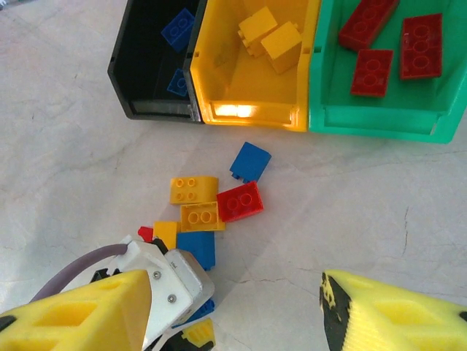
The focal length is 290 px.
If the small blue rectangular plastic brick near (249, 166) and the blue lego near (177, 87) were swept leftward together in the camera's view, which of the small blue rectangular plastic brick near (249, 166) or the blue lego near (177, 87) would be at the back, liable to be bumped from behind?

the small blue rectangular plastic brick

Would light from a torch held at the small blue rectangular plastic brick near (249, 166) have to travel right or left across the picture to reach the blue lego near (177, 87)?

left

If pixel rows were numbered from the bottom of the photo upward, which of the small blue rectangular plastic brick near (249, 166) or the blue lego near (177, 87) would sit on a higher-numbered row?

the blue lego

